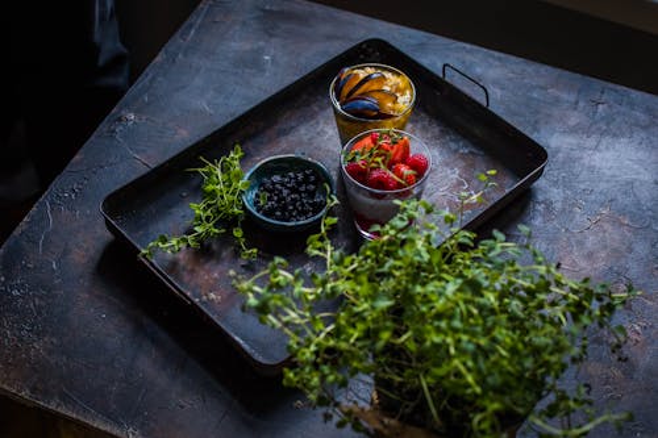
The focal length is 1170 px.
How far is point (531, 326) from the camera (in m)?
0.857
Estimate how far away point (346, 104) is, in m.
1.168
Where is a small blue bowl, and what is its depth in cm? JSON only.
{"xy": [278, 170], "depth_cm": 117.4}
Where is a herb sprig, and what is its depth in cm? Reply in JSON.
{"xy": [213, 208], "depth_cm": 113.2}
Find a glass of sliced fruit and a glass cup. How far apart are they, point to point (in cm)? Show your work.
Glass of sliced fruit: at (382, 175), depth ≈ 109.4 cm
Glass cup: at (377, 197), depth ≈ 109.1 cm
Difference in the image plane ≈ 2.2 cm
Depth difference = 109.4 − 109.1 = 0.3 cm
Straight-line distance = √(difference in the image plane² + depth difference²) = √(2.2² + 0.3²) = 2.2 cm
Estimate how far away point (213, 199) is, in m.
1.141
